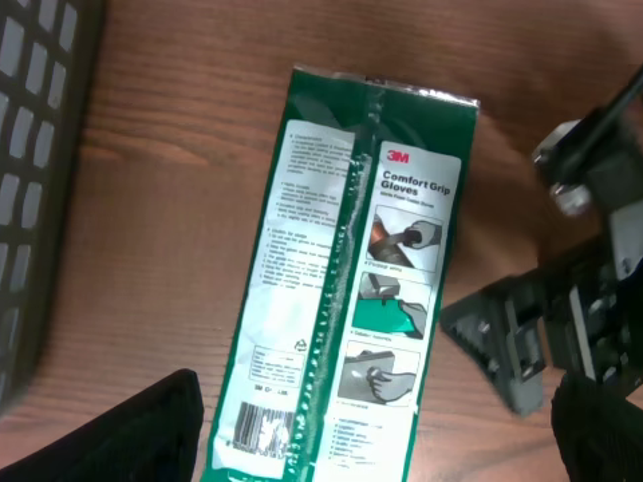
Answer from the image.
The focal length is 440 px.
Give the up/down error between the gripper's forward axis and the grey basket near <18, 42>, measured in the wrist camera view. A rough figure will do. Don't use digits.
up seven centimetres

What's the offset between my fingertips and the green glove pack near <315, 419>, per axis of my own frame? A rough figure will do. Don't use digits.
left four centimetres, then down seventeen centimetres, then forward fourteen centimetres

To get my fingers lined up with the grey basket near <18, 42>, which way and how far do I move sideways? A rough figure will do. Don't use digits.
left eighteen centimetres

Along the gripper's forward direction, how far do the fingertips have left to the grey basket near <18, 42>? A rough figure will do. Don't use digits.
seventeen centimetres

